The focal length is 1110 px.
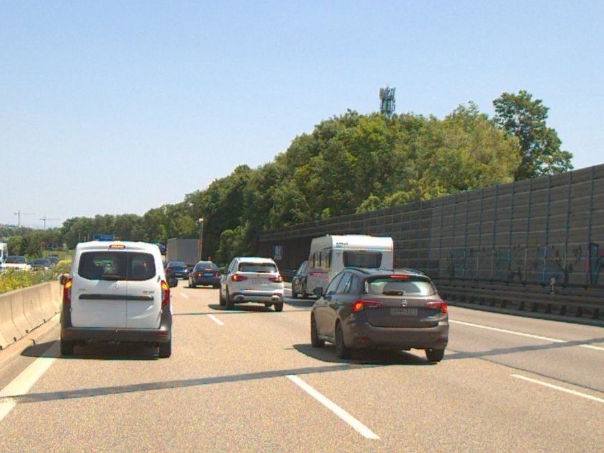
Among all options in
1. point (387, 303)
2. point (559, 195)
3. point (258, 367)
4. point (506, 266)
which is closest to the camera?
point (258, 367)

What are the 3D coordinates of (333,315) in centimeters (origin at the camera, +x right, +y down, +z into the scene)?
(54, 149, 1961)

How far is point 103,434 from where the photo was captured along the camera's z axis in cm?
960

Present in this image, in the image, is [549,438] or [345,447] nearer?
[345,447]

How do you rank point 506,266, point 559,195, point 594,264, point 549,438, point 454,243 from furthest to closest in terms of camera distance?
1. point 454,243
2. point 506,266
3. point 559,195
4. point 594,264
5. point 549,438

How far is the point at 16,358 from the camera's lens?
16580 mm

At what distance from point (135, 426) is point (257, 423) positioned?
1.16 metres

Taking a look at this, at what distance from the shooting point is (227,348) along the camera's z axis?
65.4ft

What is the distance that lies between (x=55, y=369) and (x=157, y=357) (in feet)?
9.22

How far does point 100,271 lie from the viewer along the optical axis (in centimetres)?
1642

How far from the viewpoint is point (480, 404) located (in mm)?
12529

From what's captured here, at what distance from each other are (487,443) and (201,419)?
2.77m

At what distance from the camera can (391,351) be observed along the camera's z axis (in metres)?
18.1

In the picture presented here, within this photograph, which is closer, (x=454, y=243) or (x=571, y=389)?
(x=571, y=389)

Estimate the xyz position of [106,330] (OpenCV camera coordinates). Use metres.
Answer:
(-2.92, 1.49, 16.38)

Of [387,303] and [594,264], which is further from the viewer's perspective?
[594,264]

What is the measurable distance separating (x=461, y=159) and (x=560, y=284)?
35358 millimetres

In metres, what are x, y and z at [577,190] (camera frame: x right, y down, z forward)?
(9.76, -1.19, 40.80)

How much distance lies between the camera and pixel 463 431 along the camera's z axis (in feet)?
34.4

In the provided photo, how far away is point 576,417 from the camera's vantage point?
1168 cm

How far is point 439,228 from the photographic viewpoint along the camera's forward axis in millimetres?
57673

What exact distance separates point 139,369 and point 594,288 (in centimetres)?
2618

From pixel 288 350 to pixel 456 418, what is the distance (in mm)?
8763
